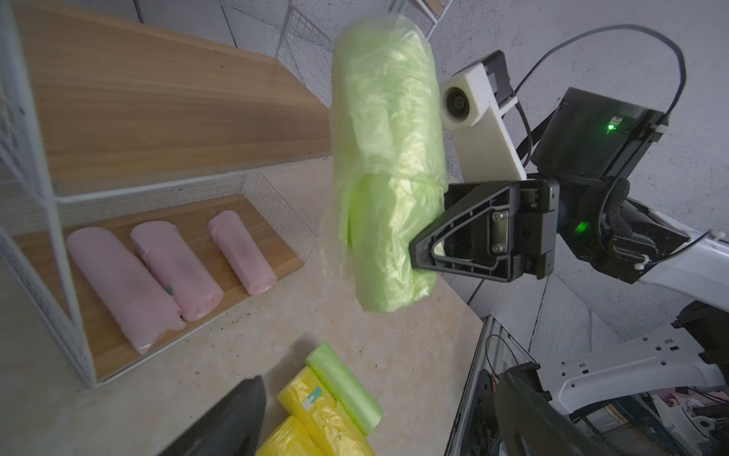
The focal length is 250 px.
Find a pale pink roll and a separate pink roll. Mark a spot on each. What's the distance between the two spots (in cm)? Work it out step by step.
Pale pink roll: at (173, 263), depth ~ 31.3 cm
Separate pink roll: at (145, 311), depth ~ 26.8 cm
Difference across the image ~ 4.3 cm
Depth difference = 31.3 - 26.8 = 4.5 cm
Straight-line distance = sqrt(difference across the image**2 + depth difference**2) = sqrt(4.3**2 + 4.5**2) = 6.2 cm
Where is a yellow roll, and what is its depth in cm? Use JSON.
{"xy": [307, 401], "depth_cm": 30.9}
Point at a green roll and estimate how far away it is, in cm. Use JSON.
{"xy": [363, 409], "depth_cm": 34.2}
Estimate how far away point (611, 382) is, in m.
0.36
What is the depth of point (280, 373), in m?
0.35
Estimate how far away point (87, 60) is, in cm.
17.6
